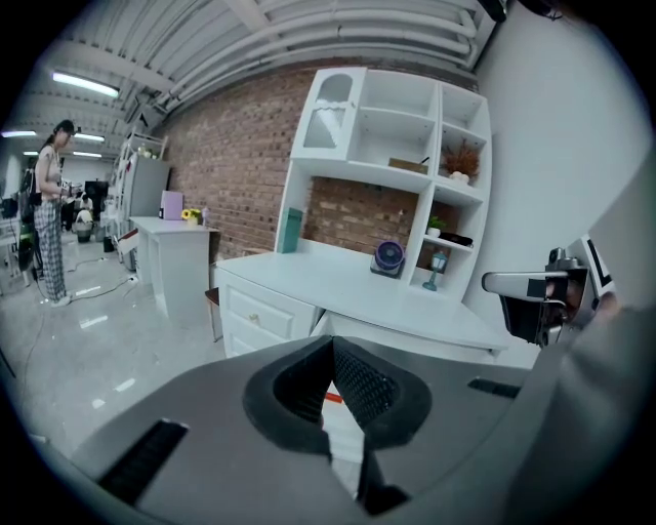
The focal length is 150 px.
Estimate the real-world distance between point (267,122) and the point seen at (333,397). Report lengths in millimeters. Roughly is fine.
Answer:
About 1730 mm.
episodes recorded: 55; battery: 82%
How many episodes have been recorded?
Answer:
55 episodes
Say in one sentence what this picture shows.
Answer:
A wide, fisheye view over a dark gripper shows a white desk with shelves against a brick wall, with a person standing off to the left.
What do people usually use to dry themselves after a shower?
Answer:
A towel
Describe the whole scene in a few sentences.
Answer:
A white desk with a shelf unit above it stands against a brick wall, holding a few small items such as a teal lantern-like ornament and plants. To the left are another white table with a purple object and yellow flowers on it, and a person in checked trousers standing on a shiny floor. Pipes and strip lights run along the ceiling, and a dark gripper fills the bottom of the view.
